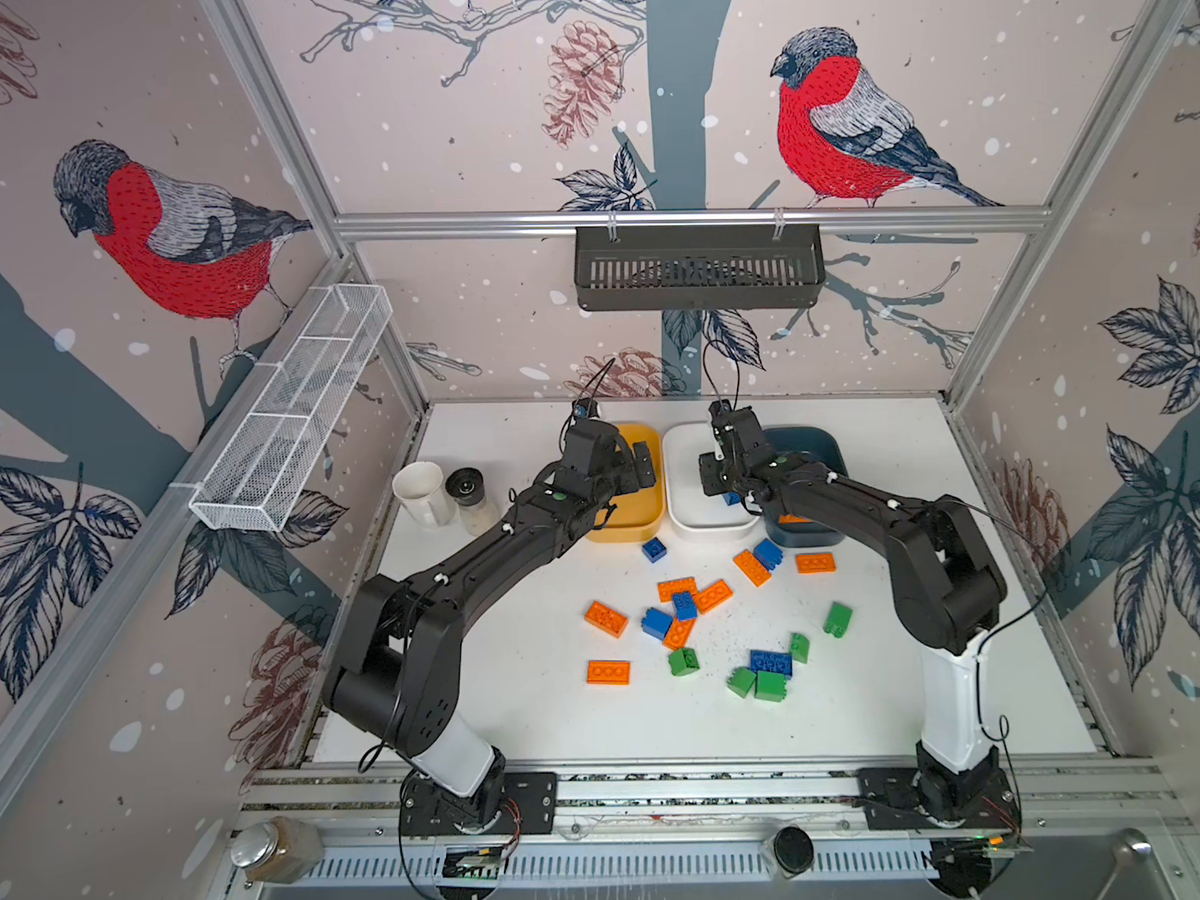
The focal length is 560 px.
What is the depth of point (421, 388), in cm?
124.2
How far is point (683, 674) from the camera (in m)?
0.85
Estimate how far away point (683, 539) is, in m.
1.01
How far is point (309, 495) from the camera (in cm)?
91.0
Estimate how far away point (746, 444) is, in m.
0.77
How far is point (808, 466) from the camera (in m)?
0.72
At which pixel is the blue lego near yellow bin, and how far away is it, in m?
(654, 548), 0.979 m
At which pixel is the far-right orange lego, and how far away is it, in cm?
(805, 563), 97.2 cm
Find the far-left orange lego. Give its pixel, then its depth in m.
(605, 618), 0.905 m
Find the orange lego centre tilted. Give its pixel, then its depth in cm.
(680, 631), 89.5 cm
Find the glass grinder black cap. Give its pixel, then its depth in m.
(466, 483), 0.951 m
